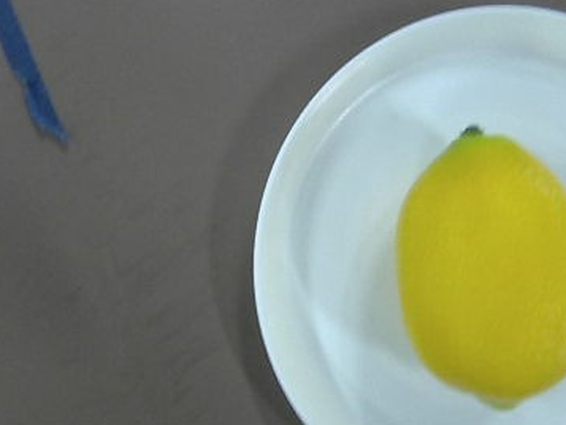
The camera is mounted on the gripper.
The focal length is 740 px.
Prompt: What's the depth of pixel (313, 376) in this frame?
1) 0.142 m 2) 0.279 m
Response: 2

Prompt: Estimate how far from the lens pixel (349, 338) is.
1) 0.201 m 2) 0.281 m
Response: 2

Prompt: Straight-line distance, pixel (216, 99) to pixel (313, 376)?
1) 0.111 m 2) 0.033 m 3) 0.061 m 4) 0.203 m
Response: 1

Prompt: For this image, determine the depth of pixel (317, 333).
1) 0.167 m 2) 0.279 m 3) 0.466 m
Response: 2

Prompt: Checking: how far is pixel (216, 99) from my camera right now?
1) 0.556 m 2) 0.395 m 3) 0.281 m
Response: 3

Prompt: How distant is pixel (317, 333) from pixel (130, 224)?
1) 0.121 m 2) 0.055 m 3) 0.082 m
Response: 3

